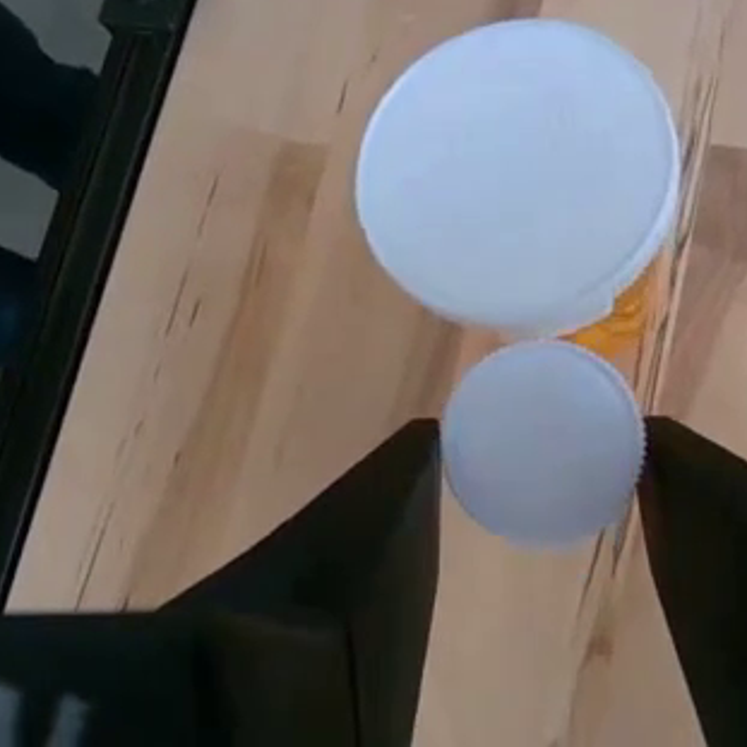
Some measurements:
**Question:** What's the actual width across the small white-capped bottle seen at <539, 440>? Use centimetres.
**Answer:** 2.6

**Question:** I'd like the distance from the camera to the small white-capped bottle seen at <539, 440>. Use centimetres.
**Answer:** 9.8

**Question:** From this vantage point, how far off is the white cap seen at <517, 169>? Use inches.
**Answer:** 3.8

